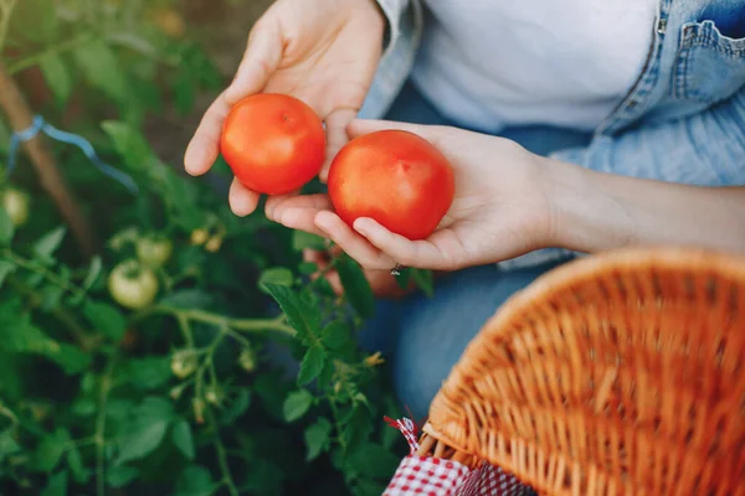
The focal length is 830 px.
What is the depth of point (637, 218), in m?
0.478
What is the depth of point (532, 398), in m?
0.379
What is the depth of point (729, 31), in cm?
48.1
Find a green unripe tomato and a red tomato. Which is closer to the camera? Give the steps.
Green unripe tomato: pixel (133, 284), depth ~ 58.0 cm
Red tomato: pixel (392, 182), depth ~ 44.5 cm
Comparison: 44.5 < 58.0
Closer: red tomato
